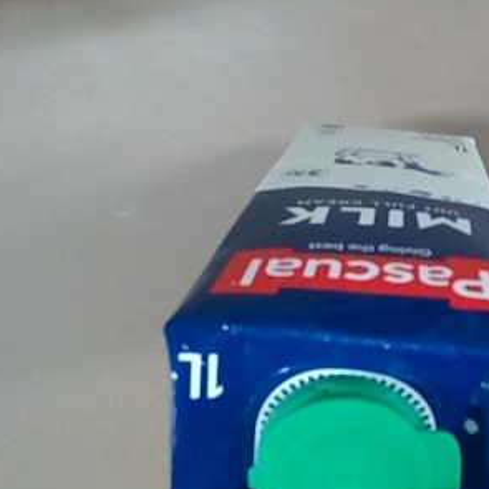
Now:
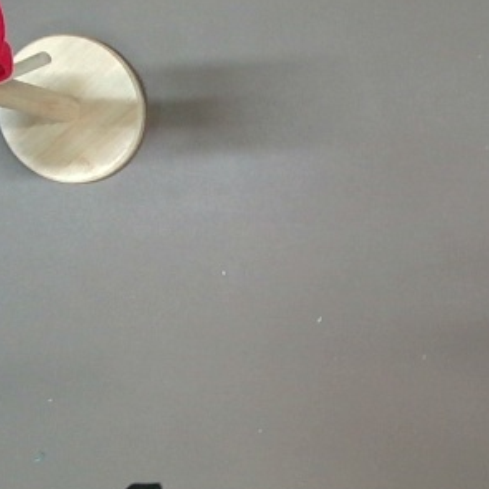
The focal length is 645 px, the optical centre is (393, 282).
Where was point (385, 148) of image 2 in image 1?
[338, 0]
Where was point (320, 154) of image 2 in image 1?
[238, 21]
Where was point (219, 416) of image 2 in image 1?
[155, 406]
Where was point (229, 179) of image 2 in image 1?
[109, 74]
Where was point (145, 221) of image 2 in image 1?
[3, 147]
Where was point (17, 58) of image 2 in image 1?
out of view
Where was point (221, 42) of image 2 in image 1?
out of view
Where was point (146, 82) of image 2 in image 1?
out of view
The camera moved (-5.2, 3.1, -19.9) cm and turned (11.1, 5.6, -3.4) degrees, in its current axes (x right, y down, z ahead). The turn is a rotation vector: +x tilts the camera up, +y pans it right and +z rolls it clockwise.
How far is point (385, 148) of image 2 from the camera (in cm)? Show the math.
Match in image 1: (338, 0)
Lens distortion: small
With the camera's turn undone = (338, 0) rotated by (-11.1, -5.6, 3.4) degrees = (292, 132)
Shift in x = 292 − 385 = -93 px
Pixels from centre = 292 − 393 = -101 px
Depth = (focal length × move right − pixels from centre × move ahead) / shift = (645 × (-5.2) − (-101) × (-19.9)) / (-93) = (-3354 − 2009.9) / (-93) = -5363.9 / (-93) = 57.7 cm
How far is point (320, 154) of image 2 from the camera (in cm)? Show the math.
Match in image 1: (238, 21)
Lens distortion: small
With the camera's turn undone = (238, 21) rotated by (-11.1, -5.6, 3.4) degrees = (192, 142)
Shift in x = 192 − 320 = -128 px
Pixels from centre = 192 − 393 = -201 px
Depth = (focal length × move right − pixels from centre × move ahead) / shift = (645 × (-5.2) − (-201) × (-19.9)) / (-128) = (-3354 − 3999.9) / (-128) = -7353.9 / (-128) = 57.5 cm
